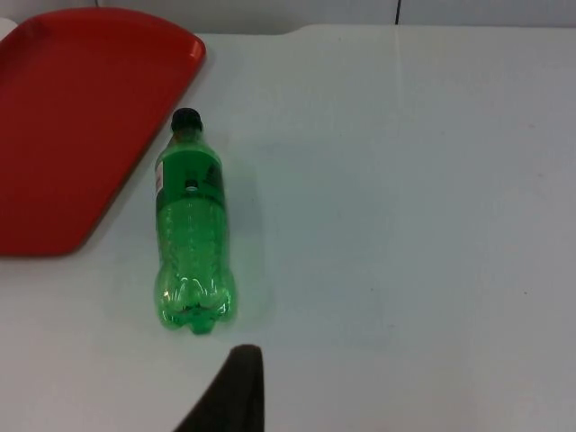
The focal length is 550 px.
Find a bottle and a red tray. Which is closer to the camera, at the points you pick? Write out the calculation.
Bottle: pixel (194, 292), depth: about 41.8 cm
Red tray: pixel (93, 76), depth: about 65.7 cm
Compare the depths: 41.8 < 65.7
Closer: bottle
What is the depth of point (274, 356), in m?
0.42
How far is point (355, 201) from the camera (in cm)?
52.5
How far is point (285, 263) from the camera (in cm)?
47.9
